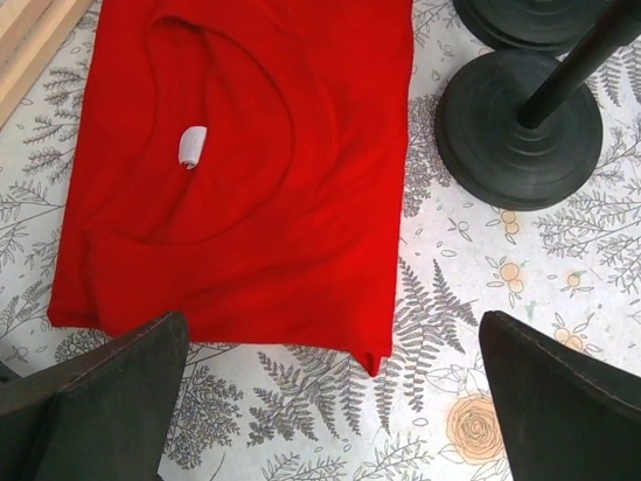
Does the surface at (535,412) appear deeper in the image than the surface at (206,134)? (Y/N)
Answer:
N
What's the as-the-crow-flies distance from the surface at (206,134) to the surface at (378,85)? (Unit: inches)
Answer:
About 4.3 in apart.
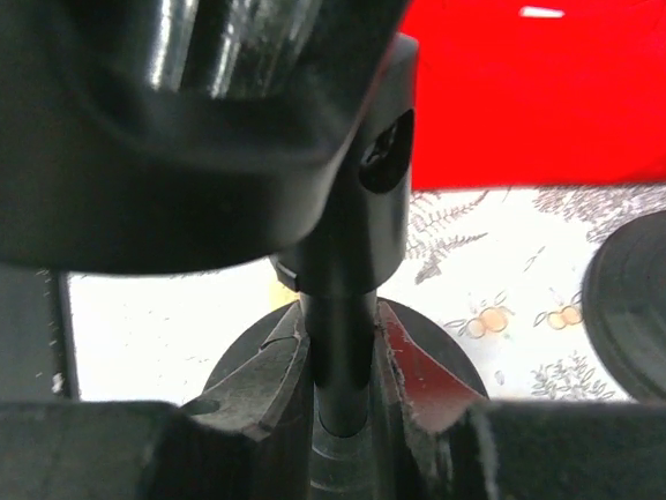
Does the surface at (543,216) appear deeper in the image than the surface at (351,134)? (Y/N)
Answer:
Y
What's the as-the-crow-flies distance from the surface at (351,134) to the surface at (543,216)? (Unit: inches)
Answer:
About 8.6 in apart.
